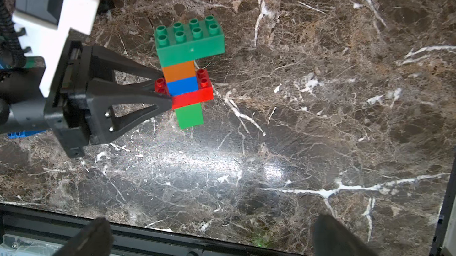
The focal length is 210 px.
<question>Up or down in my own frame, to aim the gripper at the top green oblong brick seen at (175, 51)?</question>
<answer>up</answer>
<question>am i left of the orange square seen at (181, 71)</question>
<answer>no</answer>
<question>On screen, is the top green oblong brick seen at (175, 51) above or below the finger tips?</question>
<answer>above</answer>
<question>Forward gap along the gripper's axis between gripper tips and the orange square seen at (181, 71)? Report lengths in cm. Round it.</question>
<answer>14</answer>
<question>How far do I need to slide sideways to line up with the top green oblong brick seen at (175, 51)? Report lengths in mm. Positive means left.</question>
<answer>38</answer>
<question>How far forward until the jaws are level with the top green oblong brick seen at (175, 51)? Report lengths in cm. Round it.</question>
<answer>13</answer>
